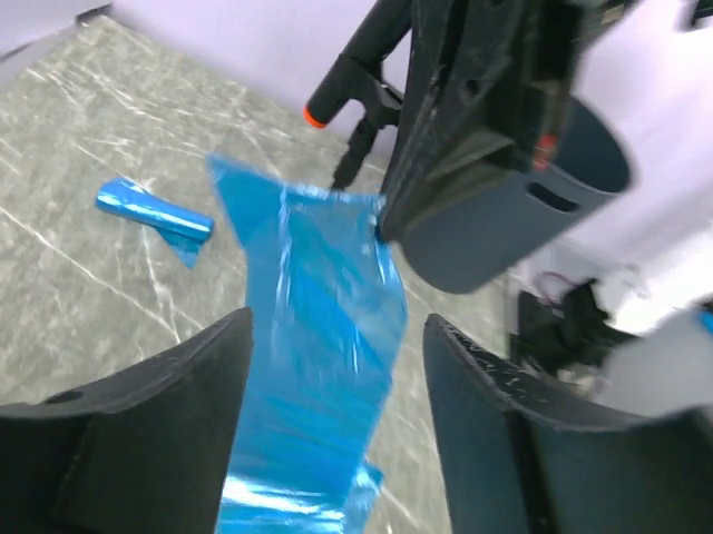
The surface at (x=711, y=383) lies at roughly 0.759 metres from the camera.
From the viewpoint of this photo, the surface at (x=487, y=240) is 0.511 metres away.
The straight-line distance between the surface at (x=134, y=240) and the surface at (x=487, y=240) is 0.395 metres.
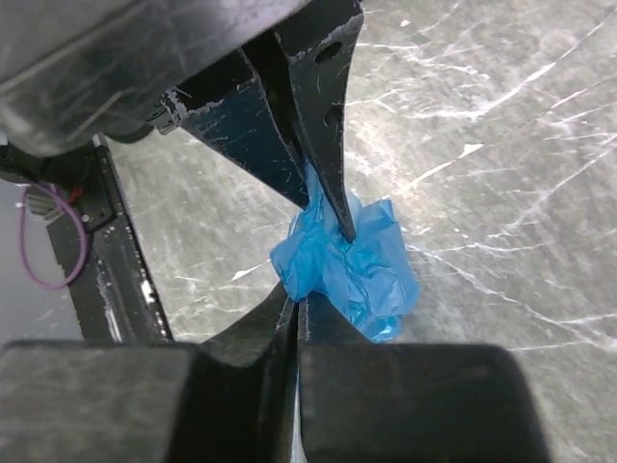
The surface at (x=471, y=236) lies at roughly 0.398 metres from the camera.
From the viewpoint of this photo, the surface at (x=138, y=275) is 0.500 metres away.
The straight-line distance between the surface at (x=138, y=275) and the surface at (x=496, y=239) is 0.440 metres.
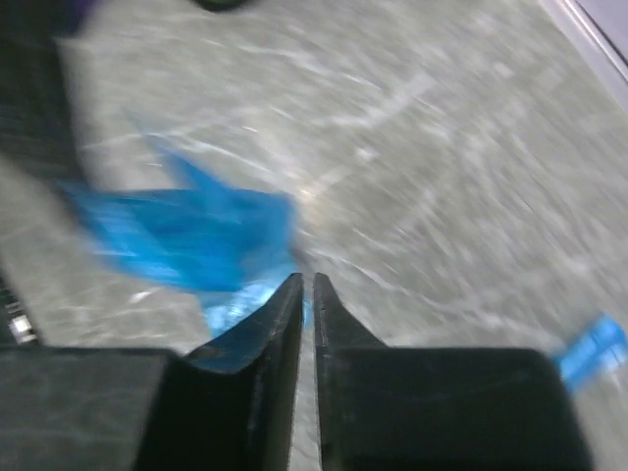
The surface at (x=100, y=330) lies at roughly 0.426 metres from the camera.
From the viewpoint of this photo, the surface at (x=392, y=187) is 0.442 metres away.
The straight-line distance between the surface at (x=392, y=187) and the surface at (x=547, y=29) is 0.276 metres.
